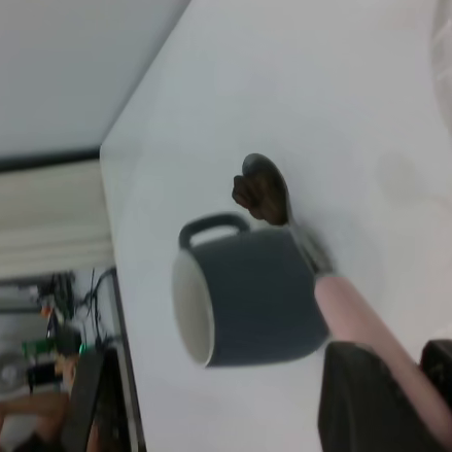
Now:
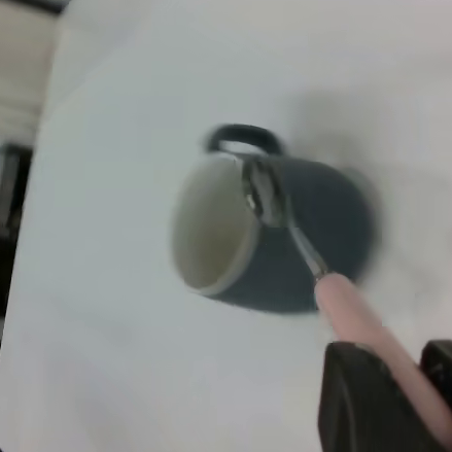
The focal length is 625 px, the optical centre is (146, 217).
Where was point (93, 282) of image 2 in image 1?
[185, 370]
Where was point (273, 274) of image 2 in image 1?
[243, 336]
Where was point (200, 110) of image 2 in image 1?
[201, 205]
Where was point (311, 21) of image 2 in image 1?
[240, 116]
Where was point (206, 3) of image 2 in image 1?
[179, 119]
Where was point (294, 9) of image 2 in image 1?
[229, 110]
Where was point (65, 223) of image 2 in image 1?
[153, 325]
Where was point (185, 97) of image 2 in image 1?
[190, 197]
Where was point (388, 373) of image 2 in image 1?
on the gripper
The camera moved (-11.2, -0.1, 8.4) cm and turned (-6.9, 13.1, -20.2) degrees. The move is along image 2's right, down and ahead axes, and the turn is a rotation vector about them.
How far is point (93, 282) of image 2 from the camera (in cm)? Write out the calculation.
In image 1: (185, 370)
Lens distortion: small
Without the rotation = (185, 370) rotated by (6.9, -13.1, 20.2) degrees = (2, 275)
Parallax in x = 2 - 93 = -91 px
Pixels from centre = 2 - 146 = -144 px
Depth = (focal length * move right - pixels from centre * move ahead) / parallax = (625 * (-11.2) - (-144) * 8.4) / (-91) = (-7000 - (-1209.6)) / (-91) = -5790.4 / (-91) = 63.6 cm
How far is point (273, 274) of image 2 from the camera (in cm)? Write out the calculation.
In image 1: (243, 336)
Lens distortion: small
Without the rotation = (243, 336) rotated by (6.9, -13.1, 20.2) degrees = (68, 261)
Parallax in x = 68 - 273 = -205 px
Pixels from centre = 68 - 146 = -78 px
Depth = (focal length * move right - pixels from centre * move ahead) / parallax = (625 * (-11.2) - (-78) * 8.4) / (-205) = (-7000 - (-655.2)) / (-205) = -6344.8 / (-205) = 31.0 cm
